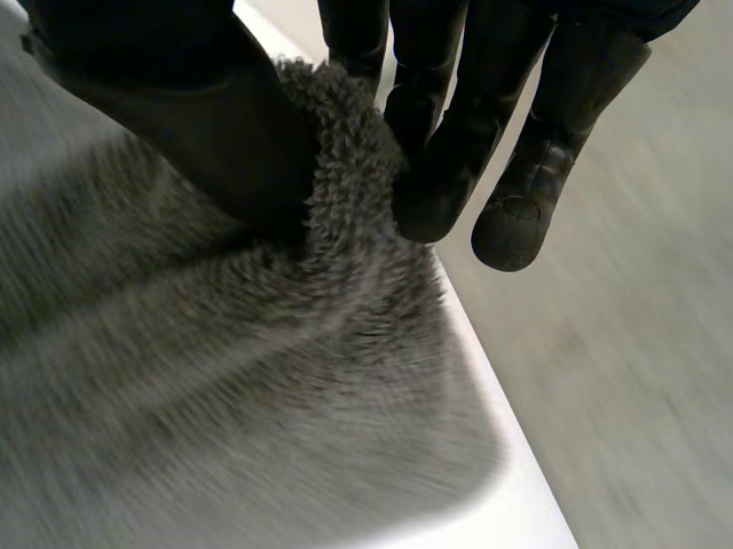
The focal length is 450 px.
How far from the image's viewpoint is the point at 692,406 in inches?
19.12

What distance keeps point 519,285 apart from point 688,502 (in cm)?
30.1

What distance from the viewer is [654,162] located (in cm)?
55.1

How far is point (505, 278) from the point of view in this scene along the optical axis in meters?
0.64

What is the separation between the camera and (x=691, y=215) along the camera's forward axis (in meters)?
0.52

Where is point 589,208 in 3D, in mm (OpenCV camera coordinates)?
(298, -82, 591)

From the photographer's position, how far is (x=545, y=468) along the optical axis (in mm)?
554

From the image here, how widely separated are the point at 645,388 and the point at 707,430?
0.219 feet

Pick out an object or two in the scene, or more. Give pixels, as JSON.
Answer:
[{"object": "towel", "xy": [230, 390]}]

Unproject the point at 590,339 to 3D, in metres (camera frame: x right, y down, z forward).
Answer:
(0.284, 0.085, 0.559)

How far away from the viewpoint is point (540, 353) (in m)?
0.59

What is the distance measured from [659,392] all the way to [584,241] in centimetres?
19.8

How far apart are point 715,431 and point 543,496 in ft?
0.63

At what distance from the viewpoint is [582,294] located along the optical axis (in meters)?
0.57

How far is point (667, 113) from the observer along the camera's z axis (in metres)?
0.55
